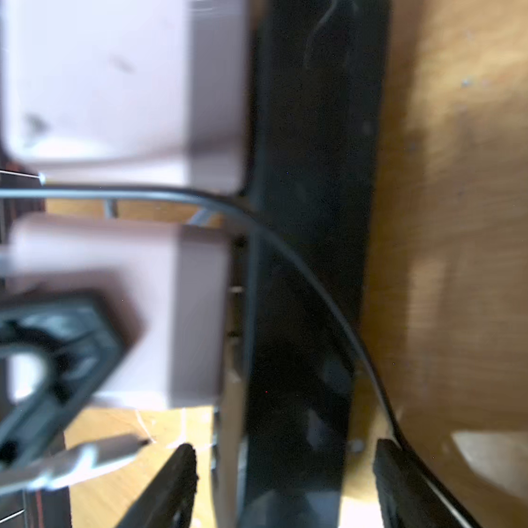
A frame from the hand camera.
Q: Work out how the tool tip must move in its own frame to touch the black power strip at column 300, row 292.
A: right 1 millimeter, up 45 millimeters, forward 17 millimeters
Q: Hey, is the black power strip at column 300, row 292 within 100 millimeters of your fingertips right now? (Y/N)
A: Y
